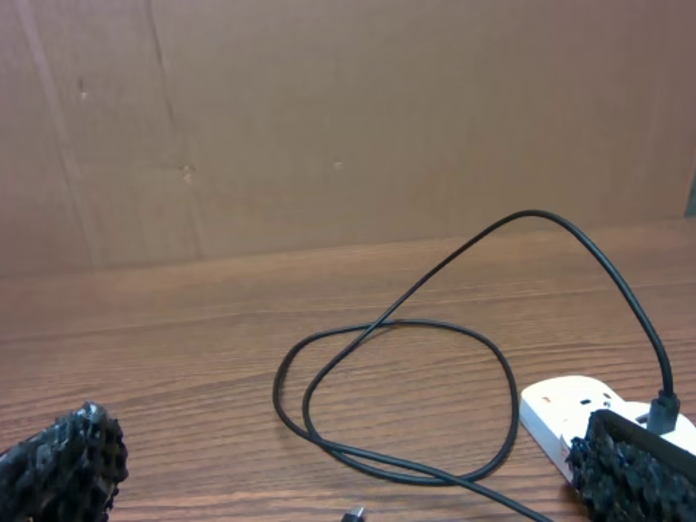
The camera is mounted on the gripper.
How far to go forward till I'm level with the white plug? ~178 millimeters
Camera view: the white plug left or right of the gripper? Right
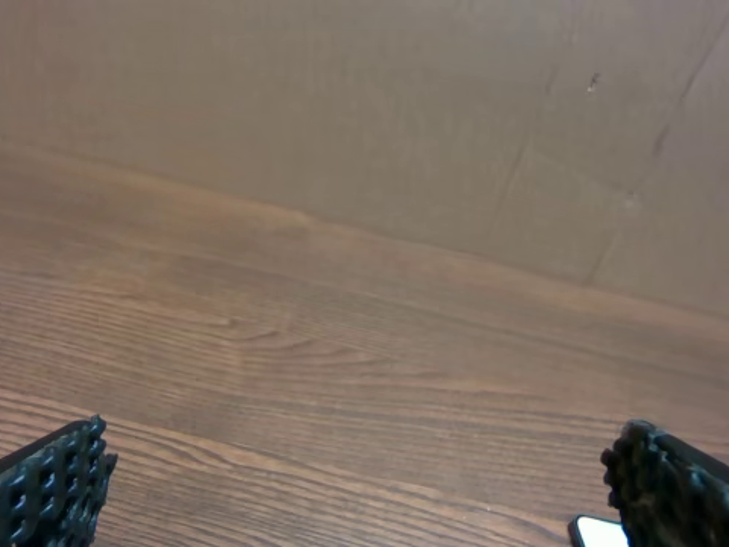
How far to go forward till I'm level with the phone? ~130 millimeters
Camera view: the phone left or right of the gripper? Right
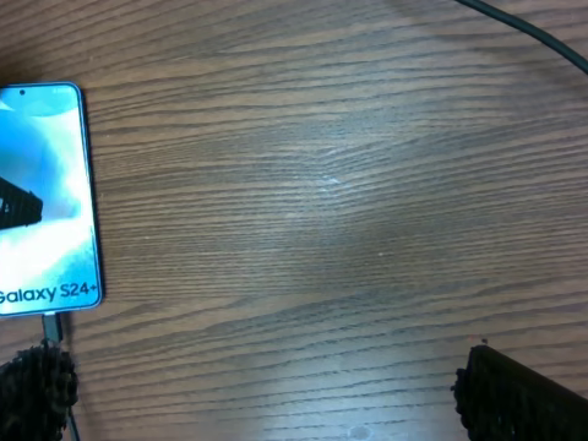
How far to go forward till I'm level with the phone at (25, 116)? ~208 millimeters
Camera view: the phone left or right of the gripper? Left
